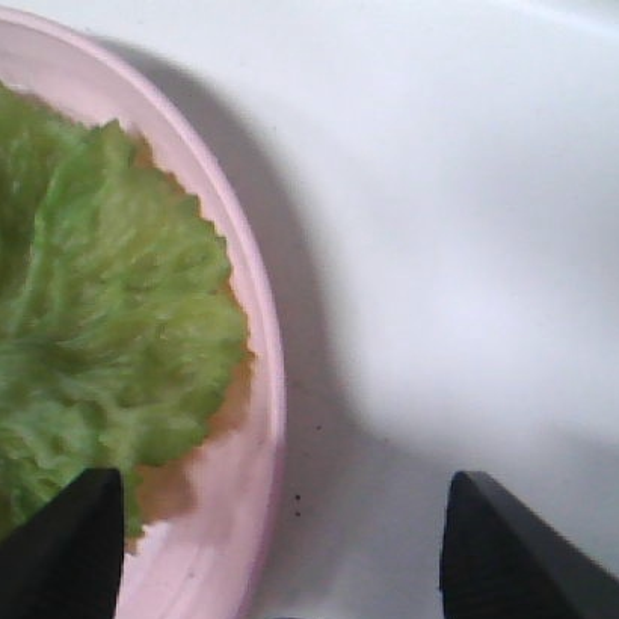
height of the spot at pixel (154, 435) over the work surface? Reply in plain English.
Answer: Its height is 2.4cm.
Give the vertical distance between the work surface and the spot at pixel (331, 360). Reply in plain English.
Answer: Its height is 0.0cm.
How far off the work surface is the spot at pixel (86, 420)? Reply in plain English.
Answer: It's 2.9cm up.
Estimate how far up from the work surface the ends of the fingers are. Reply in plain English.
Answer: I'd estimate 5.9cm.
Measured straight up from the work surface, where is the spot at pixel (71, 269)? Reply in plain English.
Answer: It's 2.4cm up.
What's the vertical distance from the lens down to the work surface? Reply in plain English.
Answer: The camera is at 17.6cm.
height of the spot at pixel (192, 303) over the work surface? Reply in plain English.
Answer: It's 1.9cm up.
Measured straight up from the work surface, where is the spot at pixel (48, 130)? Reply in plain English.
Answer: It's 2.1cm up.
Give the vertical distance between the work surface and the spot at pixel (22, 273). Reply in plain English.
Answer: Its height is 2.4cm.
